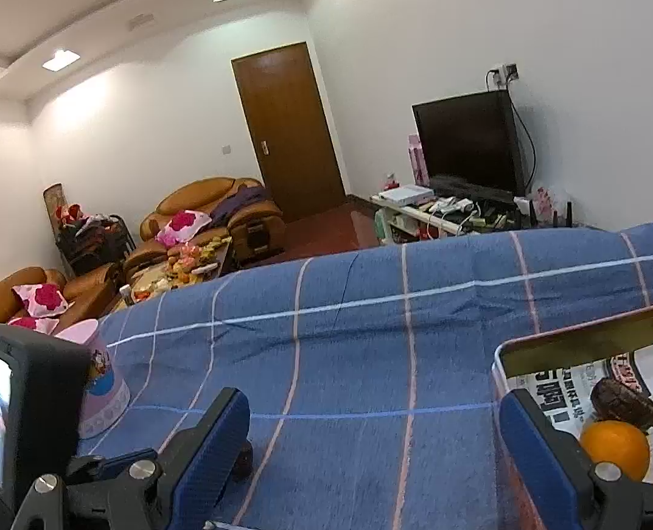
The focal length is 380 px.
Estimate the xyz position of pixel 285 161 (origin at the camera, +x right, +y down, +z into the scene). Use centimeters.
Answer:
(-49.8, -120.6, 425.0)

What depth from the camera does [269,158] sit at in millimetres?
4197

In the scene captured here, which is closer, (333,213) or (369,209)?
(369,209)

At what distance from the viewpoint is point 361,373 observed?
258mm

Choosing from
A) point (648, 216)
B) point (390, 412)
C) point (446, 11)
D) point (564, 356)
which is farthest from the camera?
point (446, 11)

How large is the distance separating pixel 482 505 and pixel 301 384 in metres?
0.16

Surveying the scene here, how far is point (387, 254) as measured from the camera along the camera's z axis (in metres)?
0.30

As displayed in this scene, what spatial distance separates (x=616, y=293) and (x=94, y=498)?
11.73 inches

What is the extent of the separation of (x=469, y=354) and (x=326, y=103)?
441.2 cm

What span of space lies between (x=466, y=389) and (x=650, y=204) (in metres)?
1.17

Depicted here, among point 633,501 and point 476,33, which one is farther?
point 476,33

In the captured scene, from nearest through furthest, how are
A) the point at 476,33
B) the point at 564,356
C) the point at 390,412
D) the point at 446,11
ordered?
the point at 564,356, the point at 390,412, the point at 476,33, the point at 446,11

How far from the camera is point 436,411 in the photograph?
0.690ft

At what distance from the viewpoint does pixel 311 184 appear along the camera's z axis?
4404 millimetres

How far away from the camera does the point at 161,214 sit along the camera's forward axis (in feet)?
12.01

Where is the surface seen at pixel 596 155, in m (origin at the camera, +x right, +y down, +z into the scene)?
(0.935, -0.413, 1.029)

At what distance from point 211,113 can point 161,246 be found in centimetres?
169.6

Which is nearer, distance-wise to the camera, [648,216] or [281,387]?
[281,387]

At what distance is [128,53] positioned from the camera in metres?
3.45

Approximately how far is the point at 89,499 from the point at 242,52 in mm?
4618

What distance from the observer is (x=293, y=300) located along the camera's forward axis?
1.017ft

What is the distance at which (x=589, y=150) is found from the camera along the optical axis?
1.06 meters

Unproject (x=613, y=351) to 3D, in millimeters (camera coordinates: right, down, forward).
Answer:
(177, 52, 178)
